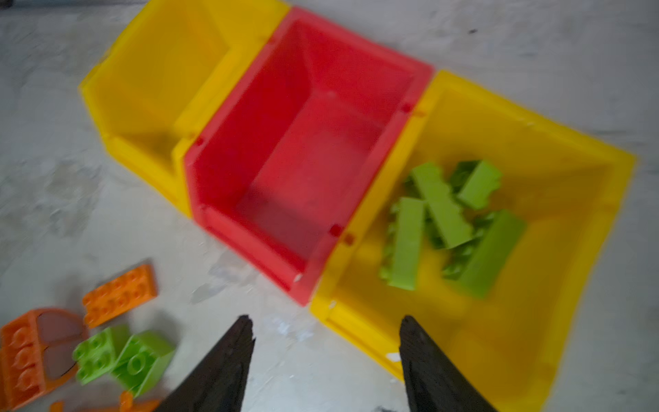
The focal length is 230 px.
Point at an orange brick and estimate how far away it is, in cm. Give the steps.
Position in the image: (117, 296)
Edges: (86, 312), (153, 278)
Size in pixels = √((153 − 86)² + (312 − 278)²) = 75 px
True size ≈ 6.7 cm
Depth = focal length × true size ÷ size in pixels = 230 × 6.7 ÷ 75 = 20.5 cm
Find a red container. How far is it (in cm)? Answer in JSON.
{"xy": [285, 159], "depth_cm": 23.2}
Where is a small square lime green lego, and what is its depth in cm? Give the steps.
Position in the image: (97, 352)
Edges: (92, 336), (111, 369)
Size in pixels = √((111 − 92)² + (369 − 336)²) = 38 px
True size ≈ 3.1 cm
Depth = focal length × true size ÷ size in pixels = 230 × 3.1 ÷ 38 = 18.8 cm
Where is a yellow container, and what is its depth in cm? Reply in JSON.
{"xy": [502, 335], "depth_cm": 14.0}
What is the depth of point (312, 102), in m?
0.242
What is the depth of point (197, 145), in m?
0.163
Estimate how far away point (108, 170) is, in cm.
26.2
